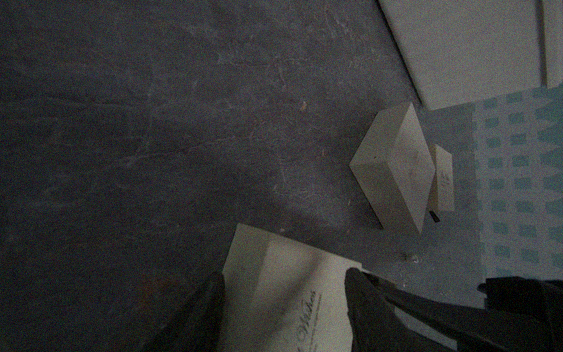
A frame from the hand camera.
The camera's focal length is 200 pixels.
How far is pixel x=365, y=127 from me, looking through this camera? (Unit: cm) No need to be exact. 21 cm
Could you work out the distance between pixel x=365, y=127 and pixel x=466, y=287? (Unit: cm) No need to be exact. 48 cm
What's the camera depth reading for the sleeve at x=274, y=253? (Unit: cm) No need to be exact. 9 cm
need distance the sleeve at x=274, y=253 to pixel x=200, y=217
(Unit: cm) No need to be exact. 4 cm
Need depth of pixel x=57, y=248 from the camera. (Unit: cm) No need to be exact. 7 cm
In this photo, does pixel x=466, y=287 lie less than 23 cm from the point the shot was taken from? no
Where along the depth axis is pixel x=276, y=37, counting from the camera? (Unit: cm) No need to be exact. 14 cm
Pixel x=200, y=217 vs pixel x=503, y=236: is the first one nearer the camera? yes
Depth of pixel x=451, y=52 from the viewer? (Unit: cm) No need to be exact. 24 cm
